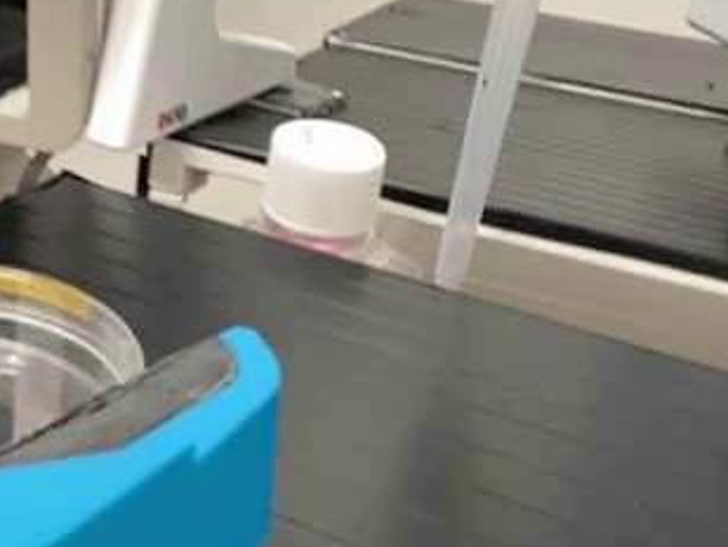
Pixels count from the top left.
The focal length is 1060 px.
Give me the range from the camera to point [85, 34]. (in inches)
14.3 inches
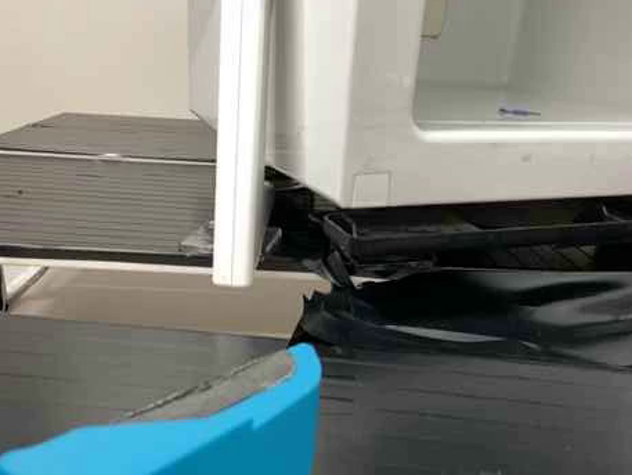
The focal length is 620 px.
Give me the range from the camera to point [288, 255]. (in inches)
14.3 inches
